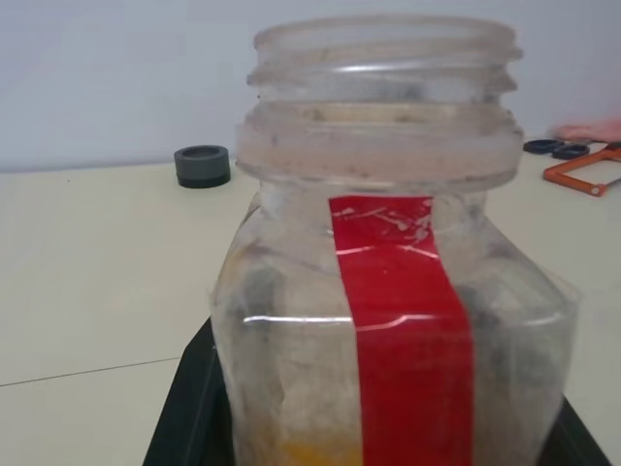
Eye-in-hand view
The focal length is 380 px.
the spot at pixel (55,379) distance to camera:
212mm
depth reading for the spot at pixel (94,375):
214mm
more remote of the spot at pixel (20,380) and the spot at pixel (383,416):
the spot at pixel (20,380)
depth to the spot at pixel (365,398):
73mm
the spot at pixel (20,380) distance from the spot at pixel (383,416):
230mm
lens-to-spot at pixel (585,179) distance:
505mm
